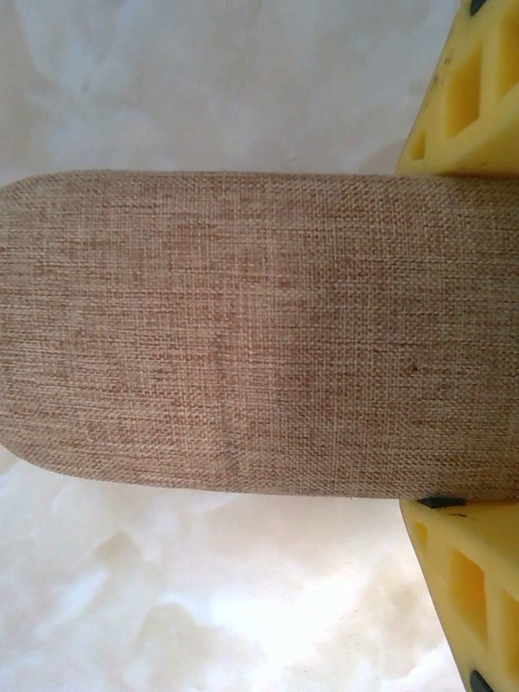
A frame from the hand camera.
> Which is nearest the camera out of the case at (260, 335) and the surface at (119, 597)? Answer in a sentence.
Of the surface at (119, 597) and the case at (260, 335), the one nearer the lens is the case at (260, 335).
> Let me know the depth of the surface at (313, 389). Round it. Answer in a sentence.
The camera is separated from the surface at (313, 389) by 7 centimetres.
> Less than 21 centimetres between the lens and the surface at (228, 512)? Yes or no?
yes
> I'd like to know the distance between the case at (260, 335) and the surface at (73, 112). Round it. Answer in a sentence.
The real-world distance between the case at (260, 335) and the surface at (73, 112) is approximately 8 centimetres.
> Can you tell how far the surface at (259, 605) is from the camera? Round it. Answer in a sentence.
The surface at (259, 605) appears at a camera distance of 12 centimetres.
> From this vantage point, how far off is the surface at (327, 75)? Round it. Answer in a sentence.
Relative to the camera, the surface at (327, 75) sits at a depth of 10 centimetres.
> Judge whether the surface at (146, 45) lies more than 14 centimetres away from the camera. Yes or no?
no
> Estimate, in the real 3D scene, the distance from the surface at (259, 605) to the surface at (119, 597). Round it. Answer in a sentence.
The vector from the surface at (259, 605) to the surface at (119, 597) has a length of 4 centimetres.
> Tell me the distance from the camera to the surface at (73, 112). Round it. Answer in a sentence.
The surface at (73, 112) sits 10 centimetres from the camera.
